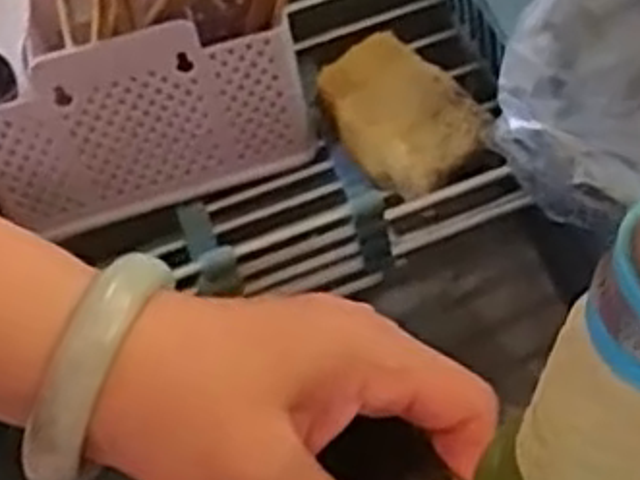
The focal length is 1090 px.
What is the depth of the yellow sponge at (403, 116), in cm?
63.2
